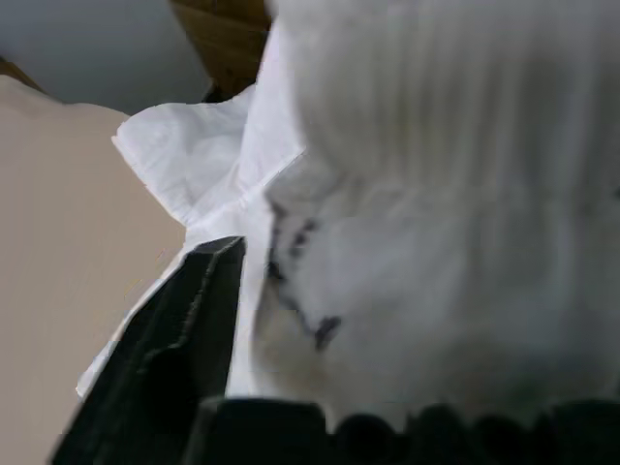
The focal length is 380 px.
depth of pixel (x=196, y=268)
About 77 mm
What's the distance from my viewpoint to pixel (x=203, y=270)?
About 76 mm
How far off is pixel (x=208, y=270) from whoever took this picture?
About 76 mm
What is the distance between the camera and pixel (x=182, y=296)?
About 70 mm
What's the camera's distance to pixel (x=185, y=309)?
About 68 mm
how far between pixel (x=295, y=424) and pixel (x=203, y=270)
About 35 mm
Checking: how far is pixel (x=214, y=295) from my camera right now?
About 74 mm
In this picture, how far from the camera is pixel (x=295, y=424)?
About 54 mm
